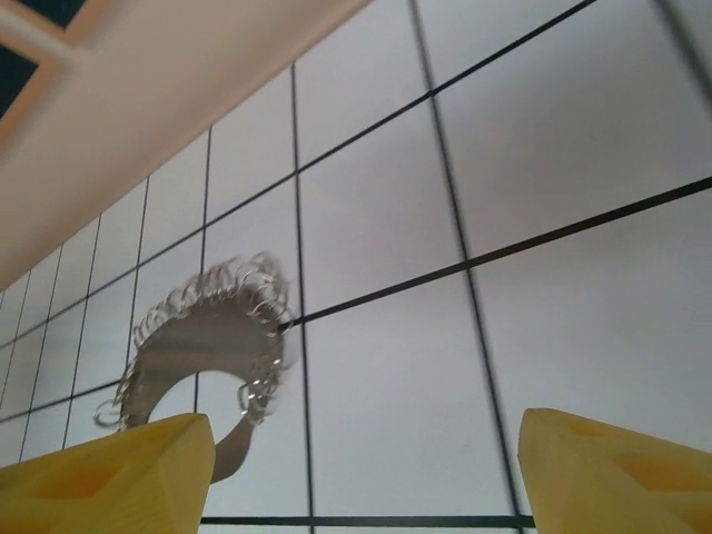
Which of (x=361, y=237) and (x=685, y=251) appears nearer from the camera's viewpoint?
(x=685, y=251)

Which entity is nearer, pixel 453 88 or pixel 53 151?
pixel 453 88

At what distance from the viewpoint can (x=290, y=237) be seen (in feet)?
0.896

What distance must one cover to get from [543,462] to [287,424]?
17.4 cm

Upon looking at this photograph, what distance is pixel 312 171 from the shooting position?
277 millimetres

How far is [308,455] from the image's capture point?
8.64 inches

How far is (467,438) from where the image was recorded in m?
0.174

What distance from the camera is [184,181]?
0.382m

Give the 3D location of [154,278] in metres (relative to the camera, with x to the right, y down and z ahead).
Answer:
(-0.170, 0.006, 0.368)

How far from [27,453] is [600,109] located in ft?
1.834

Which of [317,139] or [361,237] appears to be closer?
[361,237]

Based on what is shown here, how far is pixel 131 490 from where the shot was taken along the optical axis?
0.063 m

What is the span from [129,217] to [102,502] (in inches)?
16.92

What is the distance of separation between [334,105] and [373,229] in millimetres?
100

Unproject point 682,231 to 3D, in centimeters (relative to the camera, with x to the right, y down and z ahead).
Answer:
(11.1, -1.3, 14.8)

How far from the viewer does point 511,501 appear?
6.21 inches

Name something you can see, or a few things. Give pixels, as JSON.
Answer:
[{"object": "keyring", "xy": [200, 339]}]

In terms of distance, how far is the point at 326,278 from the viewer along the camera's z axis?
245 mm
